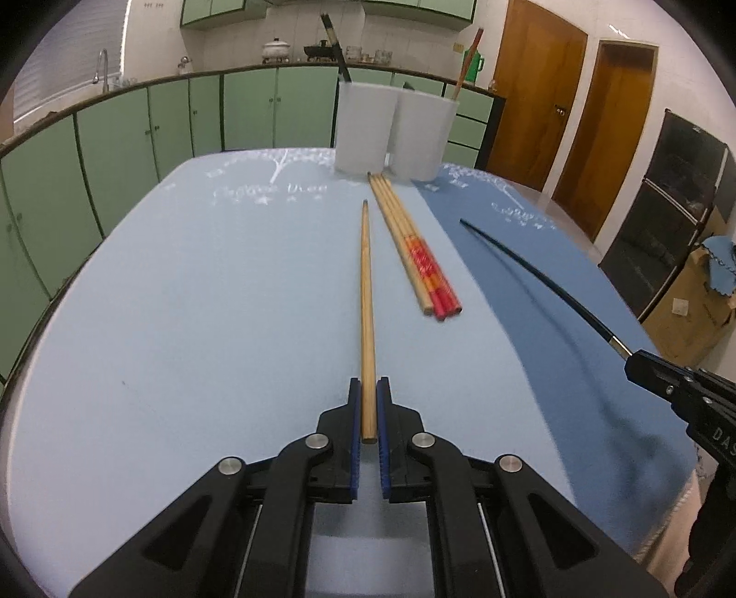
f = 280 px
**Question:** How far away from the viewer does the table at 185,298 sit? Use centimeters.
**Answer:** approx. 15.5 centimeters

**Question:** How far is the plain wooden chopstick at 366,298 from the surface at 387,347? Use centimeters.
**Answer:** approx. 3.2 centimeters

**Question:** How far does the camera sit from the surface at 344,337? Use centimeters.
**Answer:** approx. 15.3 centimeters

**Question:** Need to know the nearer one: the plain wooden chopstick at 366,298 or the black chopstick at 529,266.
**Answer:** the plain wooden chopstick

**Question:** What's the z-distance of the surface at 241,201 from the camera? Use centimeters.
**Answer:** approx. 25.0 centimeters

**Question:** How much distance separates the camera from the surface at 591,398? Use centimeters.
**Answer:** approx. 14.0 centimeters

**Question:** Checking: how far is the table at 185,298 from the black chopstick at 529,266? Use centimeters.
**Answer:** approx. 26.4 centimeters

